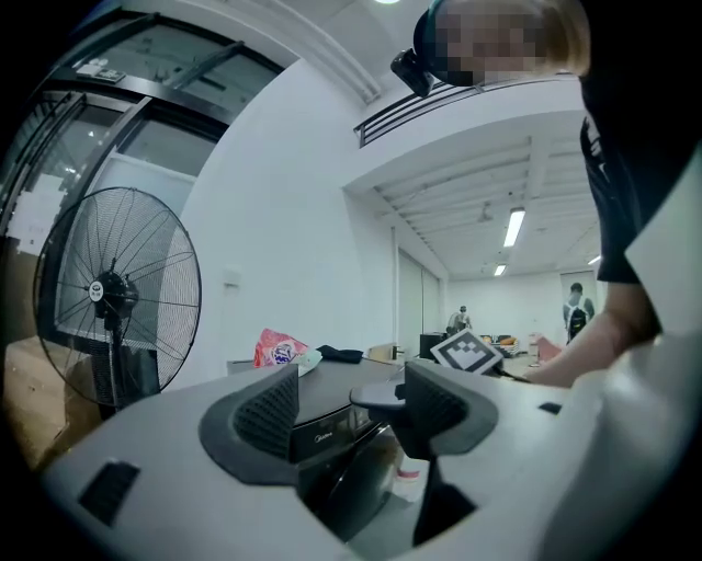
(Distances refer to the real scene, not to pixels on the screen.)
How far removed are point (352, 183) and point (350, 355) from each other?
1654 millimetres

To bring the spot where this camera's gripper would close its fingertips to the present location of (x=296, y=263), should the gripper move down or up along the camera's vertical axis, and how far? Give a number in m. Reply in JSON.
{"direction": "up", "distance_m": 0.185}

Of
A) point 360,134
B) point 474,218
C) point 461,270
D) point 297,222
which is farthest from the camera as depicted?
point 461,270

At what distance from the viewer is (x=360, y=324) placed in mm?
1704

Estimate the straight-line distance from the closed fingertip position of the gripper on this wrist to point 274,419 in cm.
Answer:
6.8

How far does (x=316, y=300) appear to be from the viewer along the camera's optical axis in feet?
4.298

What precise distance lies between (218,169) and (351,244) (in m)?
1.323

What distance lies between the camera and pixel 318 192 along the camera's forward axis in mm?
1412

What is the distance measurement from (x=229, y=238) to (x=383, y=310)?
5.936ft

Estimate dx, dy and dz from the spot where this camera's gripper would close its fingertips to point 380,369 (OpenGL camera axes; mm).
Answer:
(106, -329, -542)

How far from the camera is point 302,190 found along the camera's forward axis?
1276mm

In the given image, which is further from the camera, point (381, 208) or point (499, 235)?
point (499, 235)

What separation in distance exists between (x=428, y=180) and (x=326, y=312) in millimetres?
1959

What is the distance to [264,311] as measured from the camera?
98.4 cm

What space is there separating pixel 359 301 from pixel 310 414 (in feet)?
4.700

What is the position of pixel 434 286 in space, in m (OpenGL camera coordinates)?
(2.457, -0.171, -4.679)

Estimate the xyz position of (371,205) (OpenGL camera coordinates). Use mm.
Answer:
(239, 1018, -2094)

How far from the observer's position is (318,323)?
4.262 feet

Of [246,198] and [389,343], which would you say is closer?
[246,198]

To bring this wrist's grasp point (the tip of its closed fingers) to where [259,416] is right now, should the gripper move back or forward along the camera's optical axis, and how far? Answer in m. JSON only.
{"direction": "back", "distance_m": 0.059}

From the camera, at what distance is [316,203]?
1.389 metres

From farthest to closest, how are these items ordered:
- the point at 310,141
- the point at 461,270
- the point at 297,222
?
the point at 461,270 > the point at 310,141 > the point at 297,222

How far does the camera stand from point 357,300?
1708mm

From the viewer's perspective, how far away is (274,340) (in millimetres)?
618

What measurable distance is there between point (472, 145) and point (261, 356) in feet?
6.663

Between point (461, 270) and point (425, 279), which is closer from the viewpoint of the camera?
point (425, 279)

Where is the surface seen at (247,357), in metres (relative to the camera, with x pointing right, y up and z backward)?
(-0.648, -0.471, -0.853)
